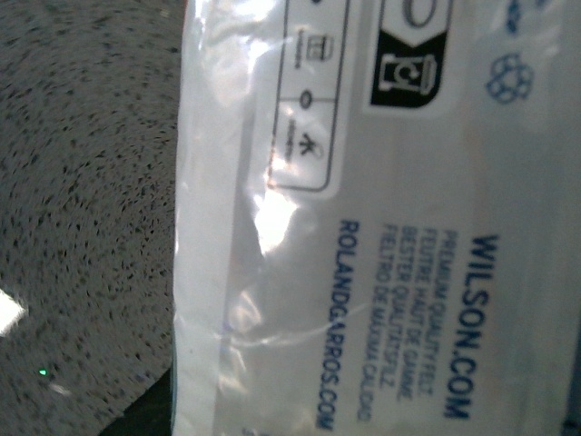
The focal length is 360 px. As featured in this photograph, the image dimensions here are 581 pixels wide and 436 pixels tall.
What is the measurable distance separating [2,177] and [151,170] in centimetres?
5.5

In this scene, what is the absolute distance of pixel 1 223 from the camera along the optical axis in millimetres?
135

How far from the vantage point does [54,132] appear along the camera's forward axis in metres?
0.14

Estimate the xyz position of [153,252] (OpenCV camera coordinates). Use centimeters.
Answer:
(-5.4, 1.2, 14.1)

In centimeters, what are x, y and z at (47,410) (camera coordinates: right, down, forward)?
(-9.2, 7.1, 13.5)

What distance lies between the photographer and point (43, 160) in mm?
137

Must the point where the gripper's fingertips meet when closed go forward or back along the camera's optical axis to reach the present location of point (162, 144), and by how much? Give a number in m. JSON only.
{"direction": "forward", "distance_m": 0.041}

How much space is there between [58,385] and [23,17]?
143 millimetres

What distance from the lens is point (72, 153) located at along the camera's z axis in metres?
0.14

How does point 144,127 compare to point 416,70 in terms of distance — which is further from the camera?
point 144,127

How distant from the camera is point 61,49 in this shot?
0.460 feet

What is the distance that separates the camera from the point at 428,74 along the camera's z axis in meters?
0.05

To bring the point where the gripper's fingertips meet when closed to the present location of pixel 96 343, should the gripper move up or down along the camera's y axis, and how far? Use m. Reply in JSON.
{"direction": "down", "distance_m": 0.024}

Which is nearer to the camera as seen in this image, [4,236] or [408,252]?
[408,252]

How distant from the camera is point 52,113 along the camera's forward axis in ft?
0.45

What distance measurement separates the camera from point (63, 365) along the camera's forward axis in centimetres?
13.6

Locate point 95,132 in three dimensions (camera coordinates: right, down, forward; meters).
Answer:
(-0.076, -0.035, 0.139)

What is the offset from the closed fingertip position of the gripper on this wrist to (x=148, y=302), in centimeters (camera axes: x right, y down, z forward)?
(-6.3, 0.9, 4.0)

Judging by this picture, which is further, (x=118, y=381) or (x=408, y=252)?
(x=118, y=381)

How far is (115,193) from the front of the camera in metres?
0.14

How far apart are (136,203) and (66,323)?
0.05 m

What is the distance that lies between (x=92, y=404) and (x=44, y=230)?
6.9 cm

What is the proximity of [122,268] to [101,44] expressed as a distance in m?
0.09

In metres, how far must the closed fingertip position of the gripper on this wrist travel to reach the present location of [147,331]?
0.08

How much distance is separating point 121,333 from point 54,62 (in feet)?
0.36
